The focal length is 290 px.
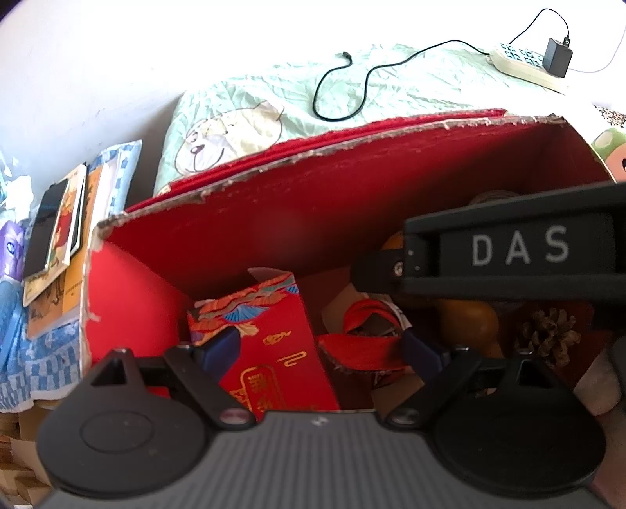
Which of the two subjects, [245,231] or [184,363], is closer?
[184,363]

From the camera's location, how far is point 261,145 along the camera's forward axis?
0.314m

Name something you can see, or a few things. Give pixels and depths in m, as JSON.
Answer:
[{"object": "red packet", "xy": [274, 352], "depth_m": 0.160}, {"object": "red box", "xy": [352, 219], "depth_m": 0.167}]

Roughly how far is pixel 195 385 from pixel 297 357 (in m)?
0.090

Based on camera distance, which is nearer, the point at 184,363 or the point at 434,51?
the point at 184,363

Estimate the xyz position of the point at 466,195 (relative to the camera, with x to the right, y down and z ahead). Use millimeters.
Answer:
(99, -46, 175)

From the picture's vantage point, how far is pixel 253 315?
0.172m

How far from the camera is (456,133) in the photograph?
123 millimetres

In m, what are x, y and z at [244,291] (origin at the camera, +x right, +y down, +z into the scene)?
(-0.049, 0.018, 0.182)

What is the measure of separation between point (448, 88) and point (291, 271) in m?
0.352

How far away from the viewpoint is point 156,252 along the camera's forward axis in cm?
14.3

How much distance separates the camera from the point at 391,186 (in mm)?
150

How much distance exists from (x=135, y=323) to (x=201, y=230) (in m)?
0.063

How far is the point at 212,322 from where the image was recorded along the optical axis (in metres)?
0.175

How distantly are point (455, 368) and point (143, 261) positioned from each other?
163 mm

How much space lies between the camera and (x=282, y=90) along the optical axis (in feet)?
1.226

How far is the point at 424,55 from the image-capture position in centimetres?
38.2

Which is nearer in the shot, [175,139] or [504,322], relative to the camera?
[504,322]
